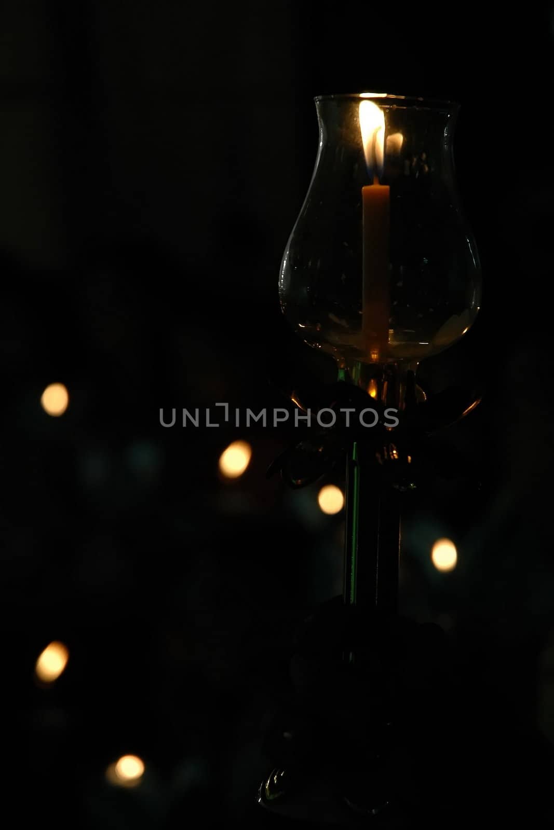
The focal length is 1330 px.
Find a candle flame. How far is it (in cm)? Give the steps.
Pixel: (372, 136)
Edge pixels: (369, 100), (372, 178)
Size in the image = sqrt((372 - 369)^2 + (178 - 100)^2) = 78 px
Physical size ≈ 3.8 cm
Depth = focal length * physical size / size in the image = 1330 * 3.8 / 78 = 64.8 cm
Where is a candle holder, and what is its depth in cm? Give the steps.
Pixel: (379, 337)
Edge pixels: (344, 820), (394, 98)
Size in the image = sqrt((394 - 344)^2 + (820 - 98)^2) = 724 px
Physical size ≈ 36.5 cm
Depth = focal length * physical size / size in the image = 1330 * 36.5 / 724 = 67.1 cm
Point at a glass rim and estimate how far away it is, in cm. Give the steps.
Pixel: (390, 99)
Edge pixels: (315, 95), (458, 104)
Size in the image = sqrt((458 - 315)^2 + (104 - 95)^2) = 143 px
Physical size ≈ 7.0 cm
Depth = focal length * physical size / size in the image = 1330 * 7.0 / 143 = 65.1 cm
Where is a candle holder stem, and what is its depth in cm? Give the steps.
Pixel: (370, 534)
Edge pixels: (365, 442), (375, 608)
Size in the image = sqrt((375 - 365)^2 + (608 - 442)^2) = 166 px
Physical size ≈ 8.6 cm
Depth = focal length * physical size / size in the image = 1330 * 8.6 / 166 = 68.9 cm
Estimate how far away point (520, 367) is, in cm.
87.1
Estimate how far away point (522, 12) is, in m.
0.838
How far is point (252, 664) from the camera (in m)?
0.821
